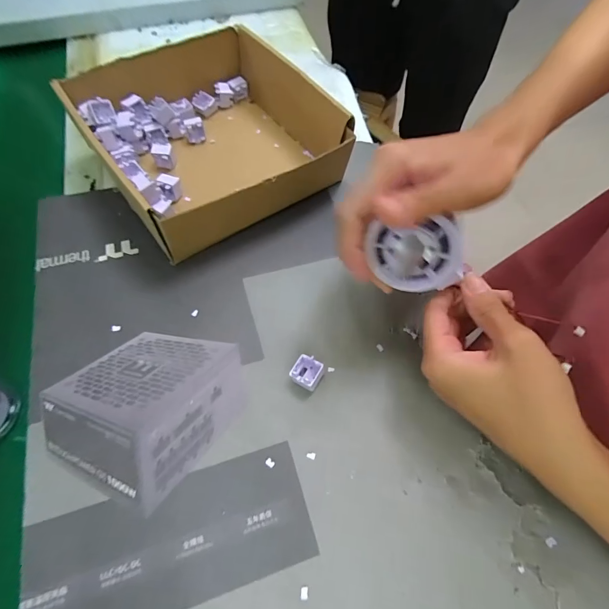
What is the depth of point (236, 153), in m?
0.317
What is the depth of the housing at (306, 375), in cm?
27.0
